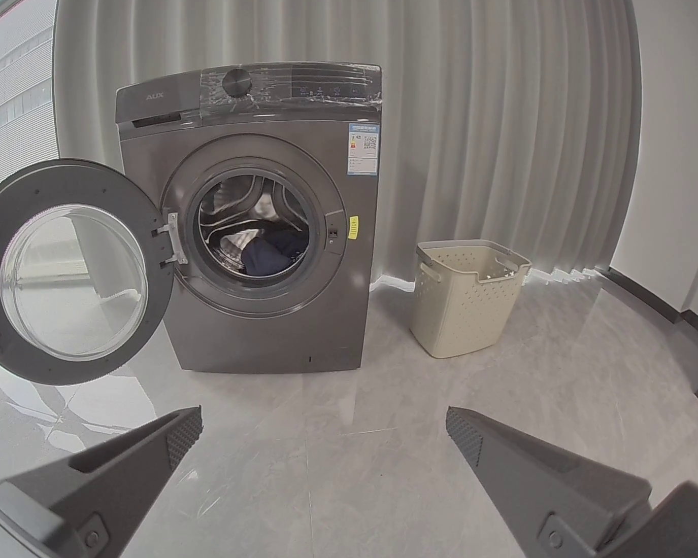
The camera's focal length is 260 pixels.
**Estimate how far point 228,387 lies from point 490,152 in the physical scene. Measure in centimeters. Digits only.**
148.5

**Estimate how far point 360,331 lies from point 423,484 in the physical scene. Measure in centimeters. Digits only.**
43.1

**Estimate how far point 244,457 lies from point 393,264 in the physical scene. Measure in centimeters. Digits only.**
108.4

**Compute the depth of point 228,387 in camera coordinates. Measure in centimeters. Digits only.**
72.2

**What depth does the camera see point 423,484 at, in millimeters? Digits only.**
512

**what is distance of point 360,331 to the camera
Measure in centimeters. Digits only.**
75.0

